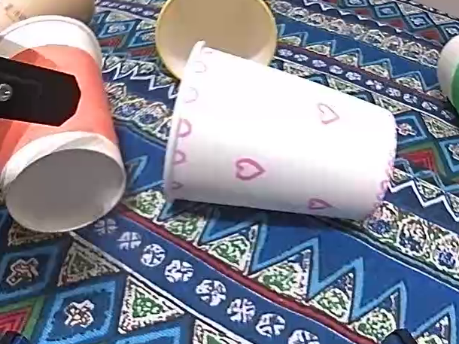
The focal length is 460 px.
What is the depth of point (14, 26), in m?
0.211
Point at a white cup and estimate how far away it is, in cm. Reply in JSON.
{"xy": [258, 135], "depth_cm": 17.6}
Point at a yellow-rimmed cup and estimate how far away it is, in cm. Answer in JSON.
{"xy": [211, 6], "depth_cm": 26.1}
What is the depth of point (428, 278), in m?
0.191
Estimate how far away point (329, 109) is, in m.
0.180
